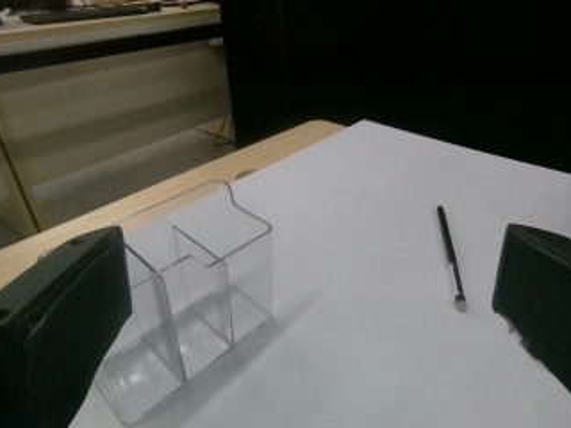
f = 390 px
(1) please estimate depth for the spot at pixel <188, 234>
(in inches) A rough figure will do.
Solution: 11
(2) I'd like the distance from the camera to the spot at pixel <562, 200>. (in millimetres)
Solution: 453
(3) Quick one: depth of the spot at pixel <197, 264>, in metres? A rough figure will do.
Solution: 0.22
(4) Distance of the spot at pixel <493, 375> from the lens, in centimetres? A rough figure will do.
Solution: 26
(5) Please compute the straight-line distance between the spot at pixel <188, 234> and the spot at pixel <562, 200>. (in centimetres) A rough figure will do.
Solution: 43
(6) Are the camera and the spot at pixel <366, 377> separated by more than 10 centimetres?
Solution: Yes.
